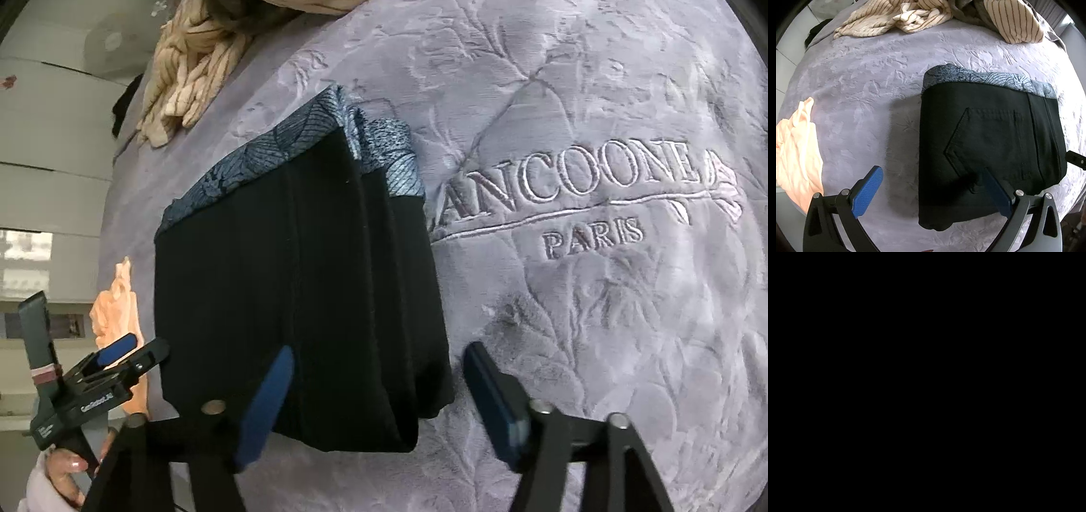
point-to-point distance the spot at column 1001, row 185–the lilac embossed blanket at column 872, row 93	0.237 m
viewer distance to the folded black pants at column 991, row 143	0.124 m
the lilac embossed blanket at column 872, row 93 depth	0.201 m
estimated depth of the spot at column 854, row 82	0.202 m
